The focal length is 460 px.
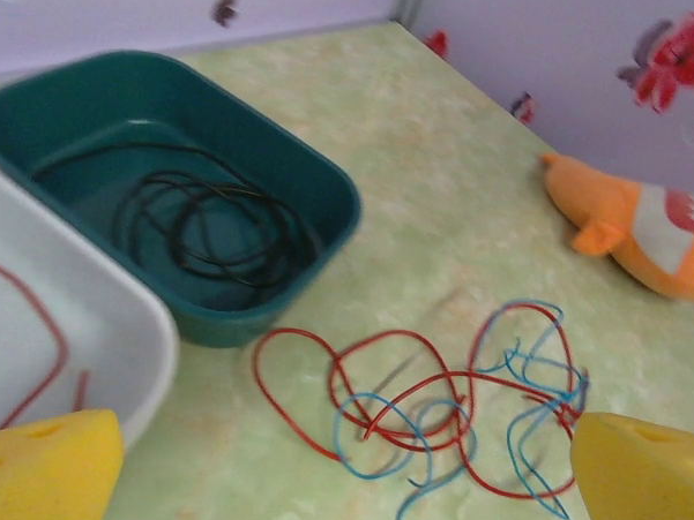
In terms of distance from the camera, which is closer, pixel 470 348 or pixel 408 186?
pixel 470 348

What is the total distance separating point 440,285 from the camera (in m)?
0.388

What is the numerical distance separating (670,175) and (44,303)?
2.171 feet

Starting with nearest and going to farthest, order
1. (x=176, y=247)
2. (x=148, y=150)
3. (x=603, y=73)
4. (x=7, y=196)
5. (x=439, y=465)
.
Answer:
(x=7, y=196) < (x=439, y=465) < (x=176, y=247) < (x=148, y=150) < (x=603, y=73)

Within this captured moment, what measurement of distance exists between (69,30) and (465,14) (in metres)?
0.516

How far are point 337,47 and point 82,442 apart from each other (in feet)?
1.923

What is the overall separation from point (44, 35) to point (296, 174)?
0.288 metres

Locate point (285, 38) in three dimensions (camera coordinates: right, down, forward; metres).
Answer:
(-0.079, -0.287, 0.586)

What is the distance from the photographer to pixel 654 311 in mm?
444

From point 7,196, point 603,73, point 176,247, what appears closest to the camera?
point 7,196

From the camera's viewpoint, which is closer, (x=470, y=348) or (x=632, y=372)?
(x=470, y=348)

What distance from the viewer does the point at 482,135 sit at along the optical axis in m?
0.550

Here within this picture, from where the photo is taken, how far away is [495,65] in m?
0.660

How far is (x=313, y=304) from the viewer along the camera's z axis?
341mm

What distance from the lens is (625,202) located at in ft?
1.413

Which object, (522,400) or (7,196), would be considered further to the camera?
(522,400)

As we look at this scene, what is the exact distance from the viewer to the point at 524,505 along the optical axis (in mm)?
294

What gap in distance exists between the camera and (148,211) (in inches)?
13.66

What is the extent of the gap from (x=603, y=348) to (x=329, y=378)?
0.252m

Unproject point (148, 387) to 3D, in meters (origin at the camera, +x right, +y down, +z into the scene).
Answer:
(-0.096, 0.062, 0.217)

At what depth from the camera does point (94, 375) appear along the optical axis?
26.5 cm

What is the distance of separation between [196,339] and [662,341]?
41.3cm

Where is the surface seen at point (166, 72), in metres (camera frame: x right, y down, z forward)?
(-0.147, -0.153, 0.367)
